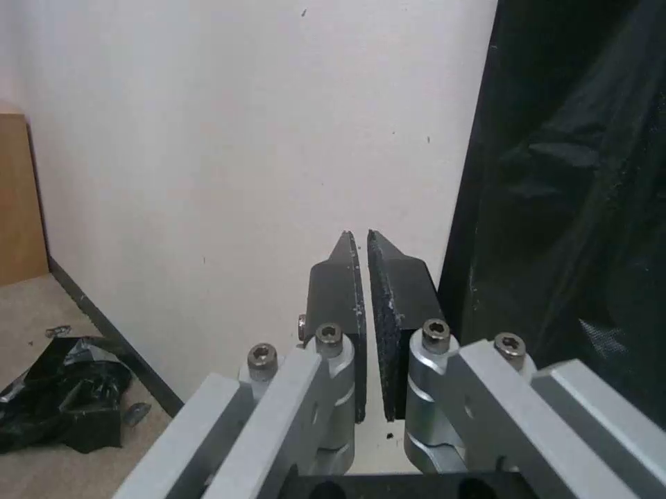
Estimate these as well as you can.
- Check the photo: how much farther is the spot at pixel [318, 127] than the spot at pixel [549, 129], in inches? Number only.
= 6.5
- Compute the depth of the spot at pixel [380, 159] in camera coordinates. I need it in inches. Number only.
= 14.6
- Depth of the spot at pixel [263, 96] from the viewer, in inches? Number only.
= 17.9
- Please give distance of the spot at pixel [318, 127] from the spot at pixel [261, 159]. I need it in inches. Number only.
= 4.4
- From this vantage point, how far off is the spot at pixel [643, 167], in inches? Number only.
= 7.5
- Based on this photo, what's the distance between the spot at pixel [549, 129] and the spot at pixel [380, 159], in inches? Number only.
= 6.5
